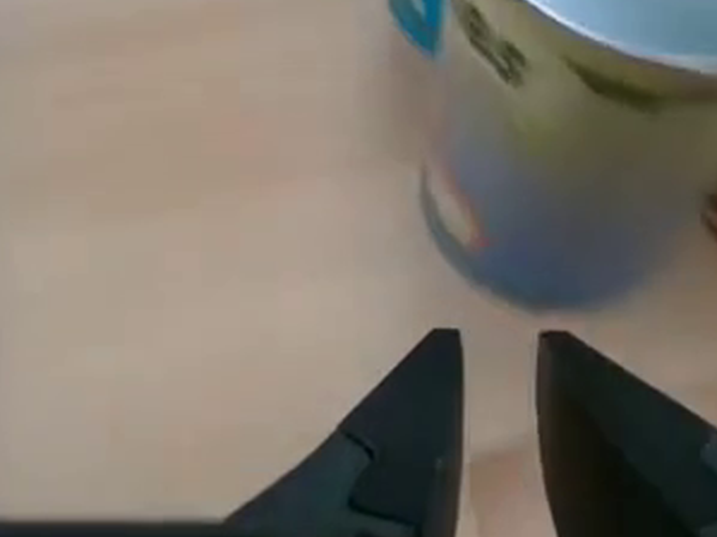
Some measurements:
### Quick check: how far is pixel [178, 367] from pixel [243, 140], in m? Round it.
My estimate is 0.06 m.

### How far into the scene is pixel [73, 123], counting from the camera, in m? Round it.
Roughly 0.21 m.

### I'm trying to figure out if pixel [380, 459] or pixel [178, 367] is closer to the camera. Which?
Should be pixel [380, 459].

### How far into the scene is pixel [660, 61], counting from the camera, in m? Round it.
Around 0.10 m.

### Distance of pixel [413, 99] from camera < 0.1 m? (yes/no)
No.

### How far would I have to move to get from pixel [380, 459] to pixel [39, 137] in a straight line, in m? Round it.
About 0.17 m.

### What distance separates pixel [39, 137] from the camera, in m? Round it.
Looks like 0.21 m.

### Is the camera more than 0.1 m away from pixel [243, 140]? (yes/no)
Yes.

